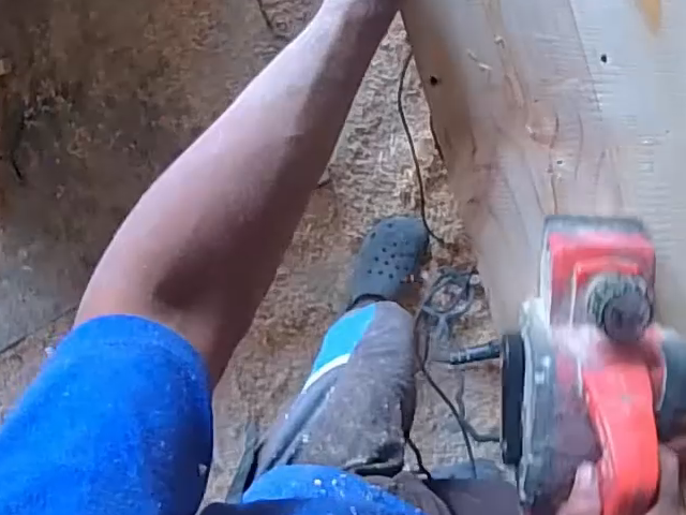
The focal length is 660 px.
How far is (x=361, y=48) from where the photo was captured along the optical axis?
15.47 inches

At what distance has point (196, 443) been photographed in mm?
271

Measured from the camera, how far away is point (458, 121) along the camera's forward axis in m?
0.461

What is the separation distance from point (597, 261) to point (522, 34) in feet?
0.564

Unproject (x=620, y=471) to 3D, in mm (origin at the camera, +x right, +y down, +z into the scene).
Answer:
(162, 128, 351)

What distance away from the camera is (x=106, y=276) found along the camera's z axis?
30.0 centimetres

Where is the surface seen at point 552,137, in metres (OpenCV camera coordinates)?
(0.150, -0.089, 0.455)

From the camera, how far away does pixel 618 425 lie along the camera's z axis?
0.363 meters

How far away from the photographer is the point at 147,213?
317 millimetres

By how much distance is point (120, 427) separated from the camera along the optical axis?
9.33 inches

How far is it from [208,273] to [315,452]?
1.148ft

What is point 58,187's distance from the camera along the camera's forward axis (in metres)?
1.353

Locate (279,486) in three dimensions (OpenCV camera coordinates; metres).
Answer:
(-0.062, 0.198, 0.553)

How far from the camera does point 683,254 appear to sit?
46.5 centimetres

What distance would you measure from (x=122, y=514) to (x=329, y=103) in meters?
0.252
